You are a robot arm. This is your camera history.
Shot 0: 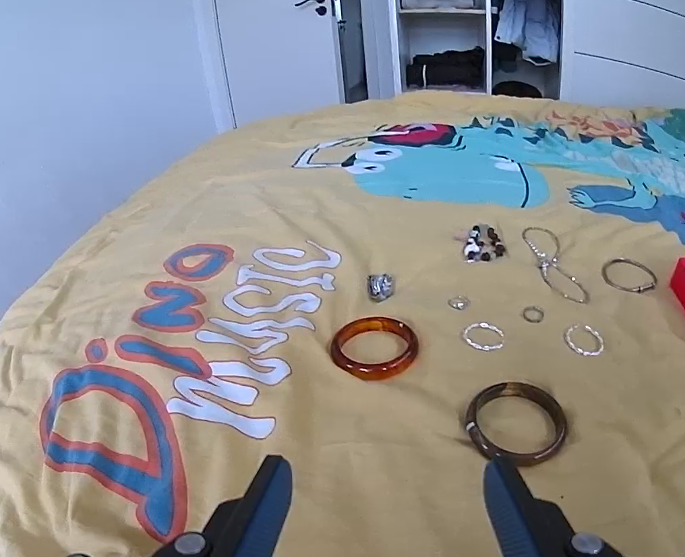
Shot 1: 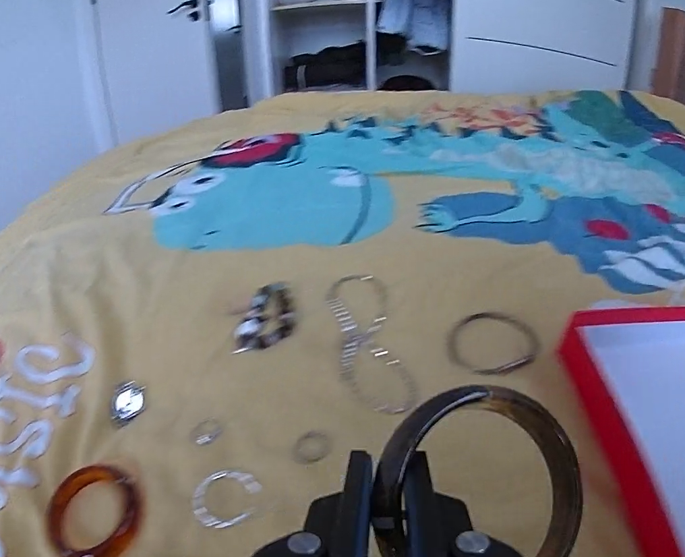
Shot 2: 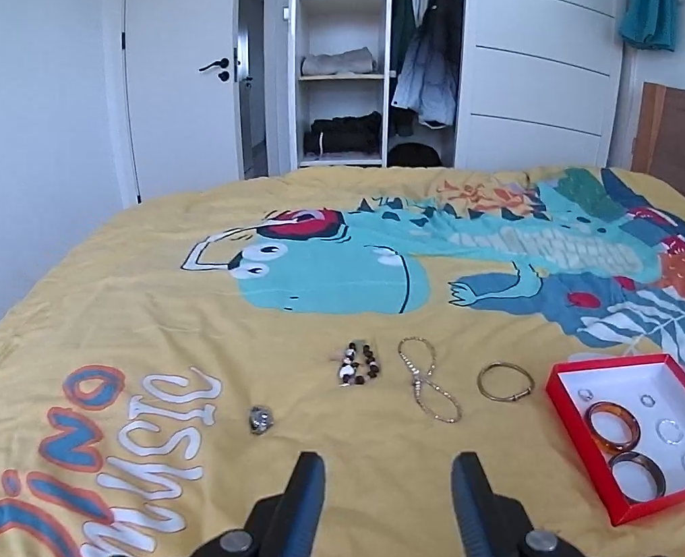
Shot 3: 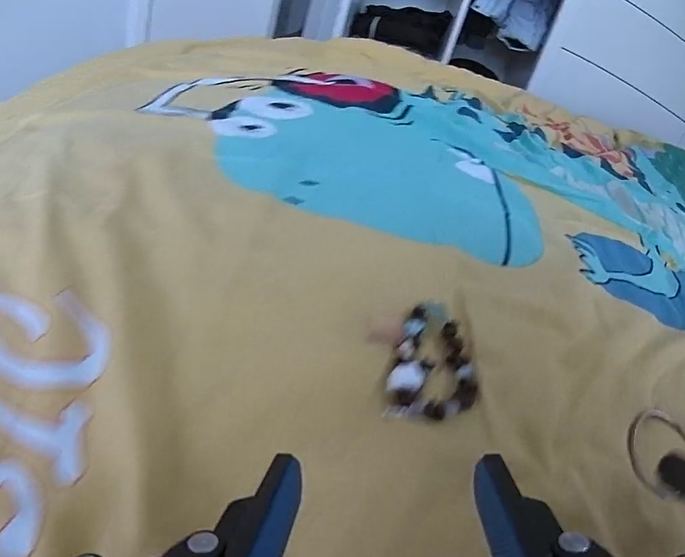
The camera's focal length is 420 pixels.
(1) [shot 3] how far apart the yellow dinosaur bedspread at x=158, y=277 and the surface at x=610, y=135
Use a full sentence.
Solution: The yellow dinosaur bedspread at x=158, y=277 and the surface at x=610, y=135 sit about 1.09 m from each other.
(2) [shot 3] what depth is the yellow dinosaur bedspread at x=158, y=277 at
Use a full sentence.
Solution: Looking through the camera, the yellow dinosaur bedspread at x=158, y=277 is about 0.23 m away.
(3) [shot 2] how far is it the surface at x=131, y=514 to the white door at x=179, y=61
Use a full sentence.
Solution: The distance of the surface at x=131, y=514 from the white door at x=179, y=61 is about 2.08 m.
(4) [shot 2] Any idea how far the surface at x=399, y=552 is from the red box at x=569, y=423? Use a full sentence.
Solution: The estimated distance from the red box at x=569, y=423 to the surface at x=399, y=552 is 0.24 m.
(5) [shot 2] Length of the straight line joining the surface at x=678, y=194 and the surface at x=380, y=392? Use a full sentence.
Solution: The actual distance between the surface at x=678, y=194 and the surface at x=380, y=392 is close to 1.10 m.
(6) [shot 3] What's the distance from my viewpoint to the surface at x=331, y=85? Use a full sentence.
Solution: Measured from the camera, the surface at x=331, y=85 is 0.58 m away.
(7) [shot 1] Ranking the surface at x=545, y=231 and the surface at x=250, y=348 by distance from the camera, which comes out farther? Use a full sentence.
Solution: Of the surface at x=545, y=231 and the surface at x=250, y=348, the one farther from the camera is the surface at x=545, y=231.
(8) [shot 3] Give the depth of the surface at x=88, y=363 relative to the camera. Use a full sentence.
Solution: The surface at x=88, y=363 has a depth from the camera of 0.18 m.
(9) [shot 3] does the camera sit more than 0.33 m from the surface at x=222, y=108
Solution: yes
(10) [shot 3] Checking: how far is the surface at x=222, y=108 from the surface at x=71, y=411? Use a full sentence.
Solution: The Euclidean distance from the surface at x=222, y=108 to the surface at x=71, y=411 measures 0.39 m.
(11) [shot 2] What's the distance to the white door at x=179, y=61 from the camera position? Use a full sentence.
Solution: The range from the camera to the white door at x=179, y=61 is 1.77 m.
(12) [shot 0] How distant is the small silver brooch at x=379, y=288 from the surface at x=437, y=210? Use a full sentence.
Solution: A straight line from the surface at x=437, y=210 to the small silver brooch at x=379, y=288 would be 0.18 m long.
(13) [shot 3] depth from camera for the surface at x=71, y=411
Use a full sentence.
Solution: The image puts the surface at x=71, y=411 at a depth of 0.16 m.
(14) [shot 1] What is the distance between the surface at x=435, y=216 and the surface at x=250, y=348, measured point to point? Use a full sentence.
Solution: The real-world distance between the surface at x=435, y=216 and the surface at x=250, y=348 is approximately 0.27 m.
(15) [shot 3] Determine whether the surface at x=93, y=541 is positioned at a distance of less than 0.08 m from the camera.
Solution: no
